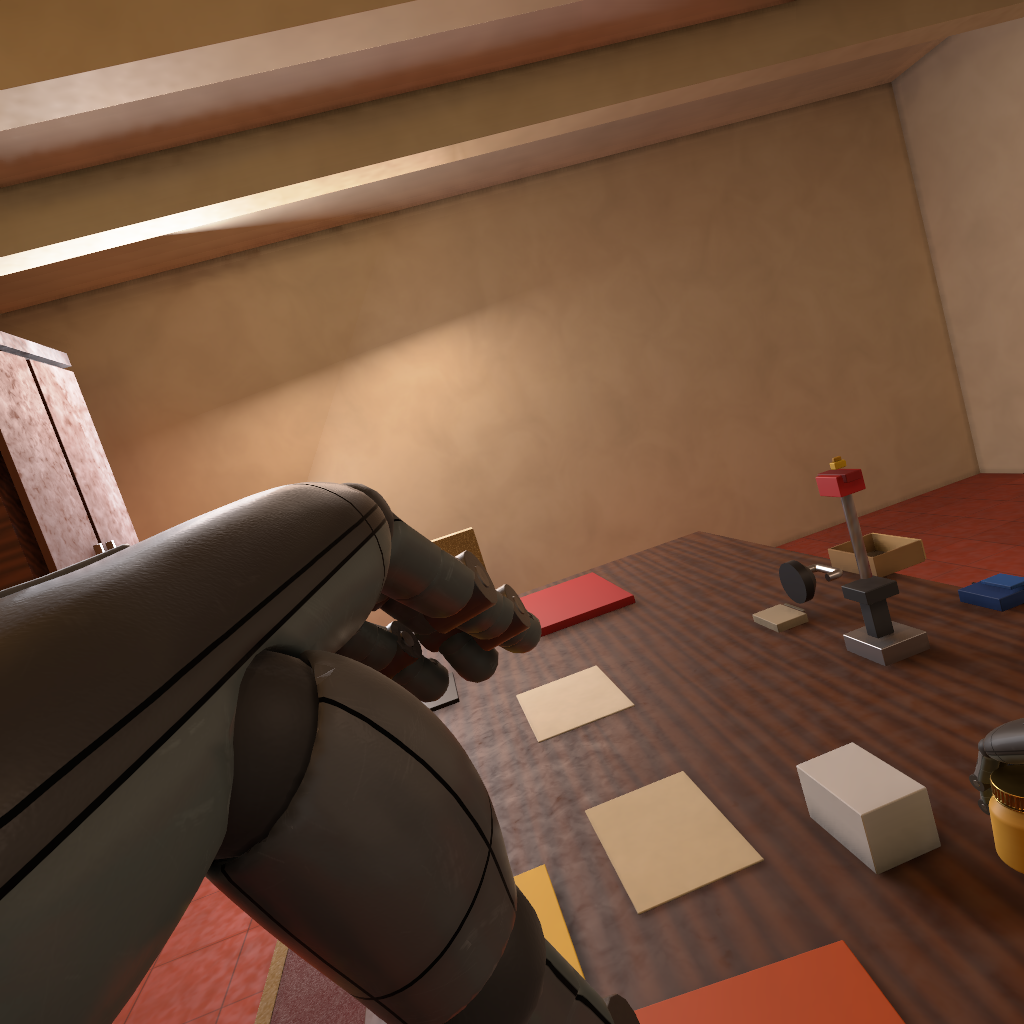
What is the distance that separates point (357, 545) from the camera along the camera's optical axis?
12.0 centimetres

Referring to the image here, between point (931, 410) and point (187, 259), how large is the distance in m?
5.450

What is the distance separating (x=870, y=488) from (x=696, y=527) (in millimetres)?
1454

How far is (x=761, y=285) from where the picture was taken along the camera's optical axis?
4.724m

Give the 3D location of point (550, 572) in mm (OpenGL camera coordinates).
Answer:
(276, -434, -4612)

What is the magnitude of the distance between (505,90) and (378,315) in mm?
1674

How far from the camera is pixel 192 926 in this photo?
244.4cm

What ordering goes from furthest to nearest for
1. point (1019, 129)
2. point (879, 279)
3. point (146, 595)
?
point (879, 279) > point (1019, 129) > point (146, 595)

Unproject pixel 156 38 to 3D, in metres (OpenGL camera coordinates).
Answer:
(-1.048, 1.396, -1.895)

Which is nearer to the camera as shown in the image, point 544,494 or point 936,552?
point 936,552

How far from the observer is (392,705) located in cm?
9.1

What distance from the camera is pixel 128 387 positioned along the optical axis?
160.84 inches

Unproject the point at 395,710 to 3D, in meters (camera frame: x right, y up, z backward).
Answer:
(-0.016, -0.028, -0.091)

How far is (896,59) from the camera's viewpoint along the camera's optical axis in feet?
14.404

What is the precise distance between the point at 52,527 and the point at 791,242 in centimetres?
491.8

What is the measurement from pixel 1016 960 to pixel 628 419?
13.689ft

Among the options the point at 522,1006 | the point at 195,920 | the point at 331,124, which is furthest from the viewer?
the point at 331,124

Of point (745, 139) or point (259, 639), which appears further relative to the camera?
point (745, 139)

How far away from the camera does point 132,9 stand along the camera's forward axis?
6.169 feet

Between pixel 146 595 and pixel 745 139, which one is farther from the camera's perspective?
pixel 745 139

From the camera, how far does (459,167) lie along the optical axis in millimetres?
3924

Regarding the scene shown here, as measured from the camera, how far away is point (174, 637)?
0.245 feet

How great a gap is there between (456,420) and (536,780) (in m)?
3.450
